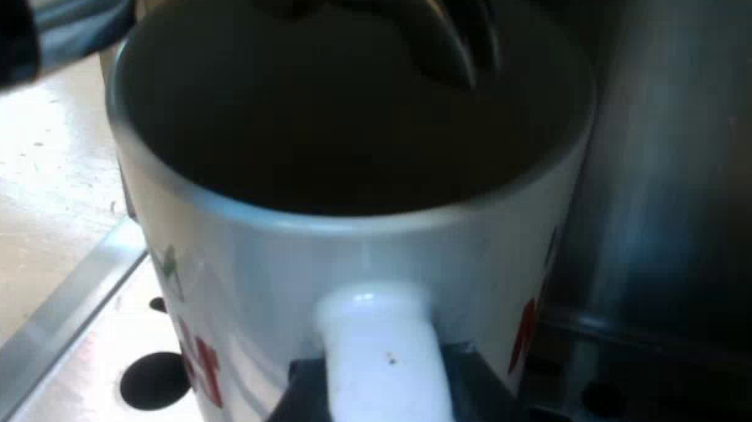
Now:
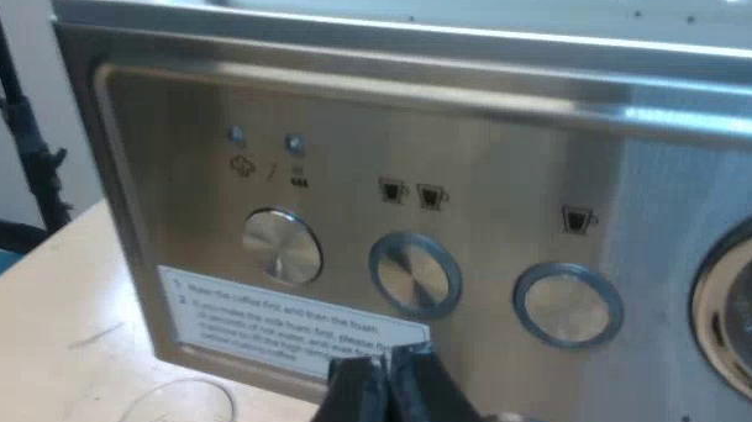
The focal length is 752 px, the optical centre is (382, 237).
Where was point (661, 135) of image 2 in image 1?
out of view
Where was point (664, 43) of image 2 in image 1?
out of view
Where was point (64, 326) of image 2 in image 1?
out of view
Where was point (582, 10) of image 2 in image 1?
out of view
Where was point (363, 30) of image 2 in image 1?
out of view
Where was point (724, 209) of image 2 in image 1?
out of view
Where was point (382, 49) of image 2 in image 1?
out of view
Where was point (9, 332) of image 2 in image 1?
out of view
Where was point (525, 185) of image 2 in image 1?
out of view
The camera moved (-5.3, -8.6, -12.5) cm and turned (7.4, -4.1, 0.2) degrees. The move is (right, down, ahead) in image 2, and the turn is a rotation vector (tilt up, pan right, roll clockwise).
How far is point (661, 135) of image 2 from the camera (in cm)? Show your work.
Match in image 1: out of view, so can't triangulate
Depth by eye ~ 11.7 cm
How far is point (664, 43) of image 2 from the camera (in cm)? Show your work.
Match in image 1: out of view, so can't triangulate
Depth by eye ~ 11.4 cm
